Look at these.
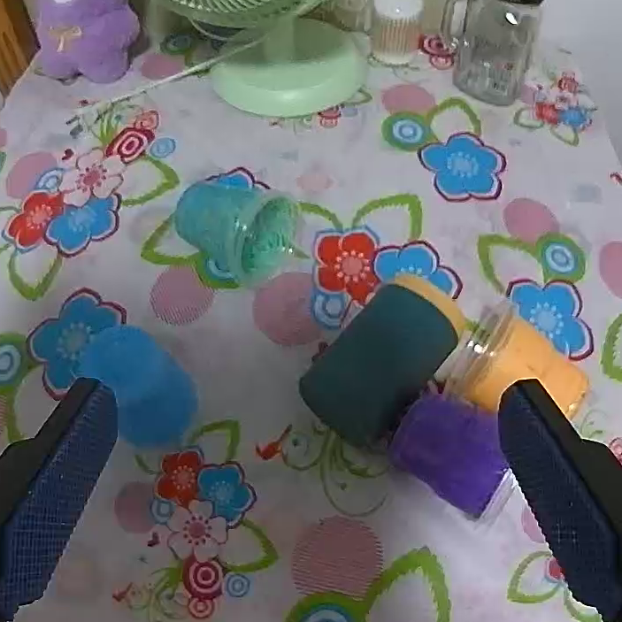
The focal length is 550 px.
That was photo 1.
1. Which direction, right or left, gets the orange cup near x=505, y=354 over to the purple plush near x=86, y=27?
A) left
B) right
A
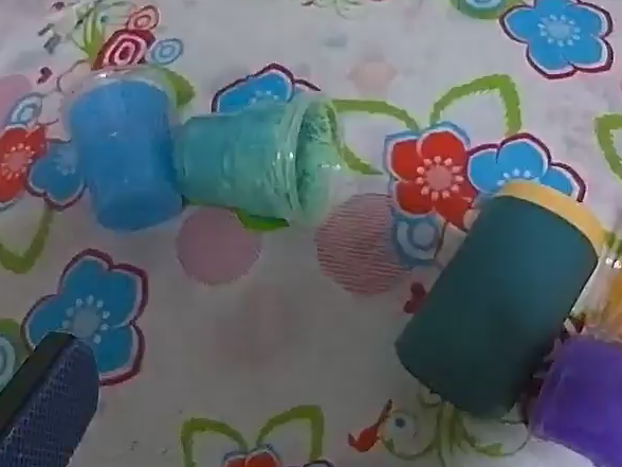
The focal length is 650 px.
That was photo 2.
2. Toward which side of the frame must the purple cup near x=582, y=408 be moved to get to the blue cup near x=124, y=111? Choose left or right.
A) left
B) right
A
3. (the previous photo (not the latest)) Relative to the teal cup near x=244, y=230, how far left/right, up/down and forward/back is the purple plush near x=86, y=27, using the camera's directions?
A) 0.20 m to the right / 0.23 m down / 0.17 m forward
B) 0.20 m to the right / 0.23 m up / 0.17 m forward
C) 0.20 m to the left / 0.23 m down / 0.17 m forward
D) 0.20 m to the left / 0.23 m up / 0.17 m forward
D
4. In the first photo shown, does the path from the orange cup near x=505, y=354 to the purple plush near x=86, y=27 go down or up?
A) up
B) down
A
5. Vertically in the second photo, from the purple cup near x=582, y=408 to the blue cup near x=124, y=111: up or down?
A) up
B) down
A
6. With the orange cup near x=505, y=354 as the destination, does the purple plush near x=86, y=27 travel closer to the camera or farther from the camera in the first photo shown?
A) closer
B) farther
A
